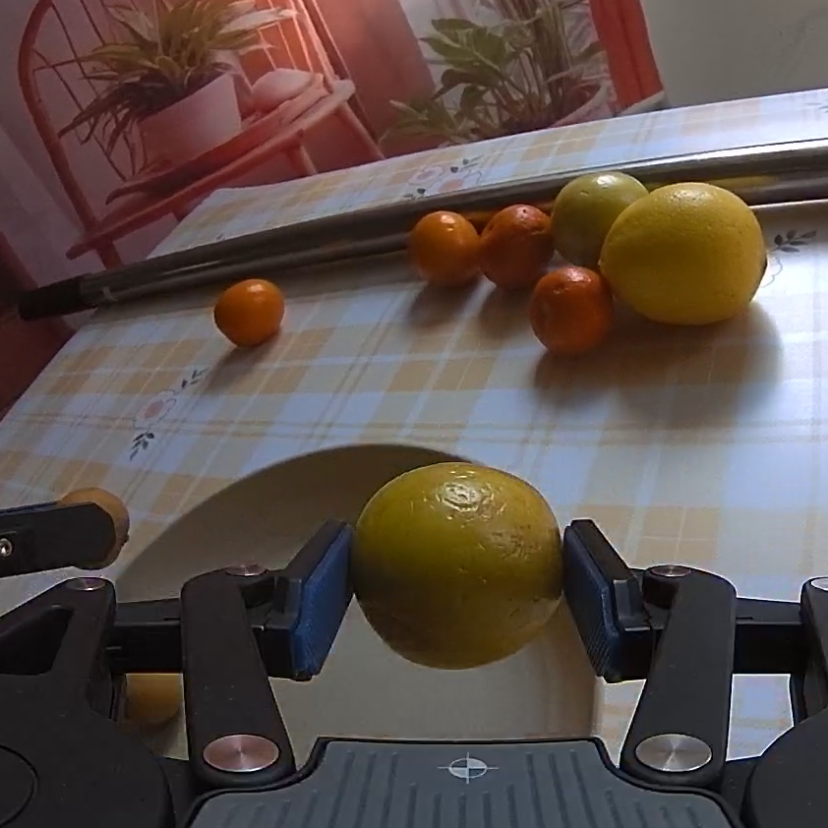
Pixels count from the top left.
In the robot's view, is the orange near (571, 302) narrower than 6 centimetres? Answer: yes
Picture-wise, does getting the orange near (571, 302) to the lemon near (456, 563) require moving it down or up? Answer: down
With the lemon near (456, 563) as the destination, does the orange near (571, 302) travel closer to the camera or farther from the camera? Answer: closer
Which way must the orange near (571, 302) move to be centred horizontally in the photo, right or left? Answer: left
